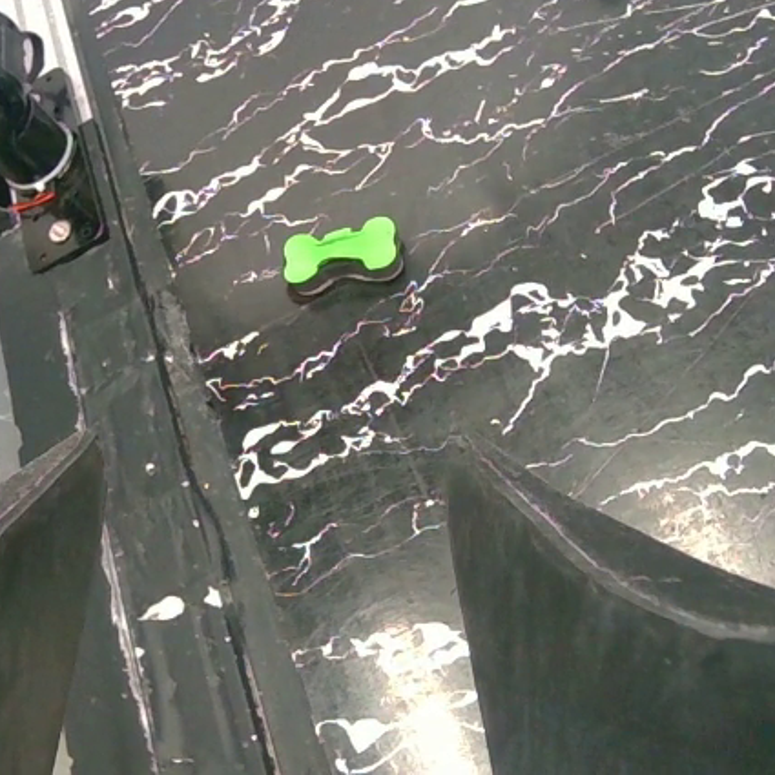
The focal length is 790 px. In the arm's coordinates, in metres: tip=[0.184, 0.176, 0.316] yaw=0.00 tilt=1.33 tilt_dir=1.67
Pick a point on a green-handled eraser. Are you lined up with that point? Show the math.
Green-handled eraser: pixel (354, 254)
Going straight down, the gripper lands at: (479, 609)
Gap right in the picture ≈ -0.049 m
Gap up in the picture ≈ 0.207 m
Picture right, in the arm's axes = (cos(yaw), sin(yaw)) = (cos(0.00), sin(0.00)) = (1.000, 0.000)
Picture up, in the arm's axes = (-sin(yaw), cos(yaw)) = (0.000, 1.000)
Move = gap right × picture right + gap up × picture up = -0.049 × (1.000, 0.000) + 0.207 × (0.000, 1.000) = (-0.049, 0.207) m
New position = tip + move = (0.184, 0.176) + (-0.049, 0.207) = (0.135, 0.383) m
Length of the move = √((-0.049)² + 0.207²) = 0.213 m
Lined up (within 0.02 m)? 0.213 ≥ 0.02, so no
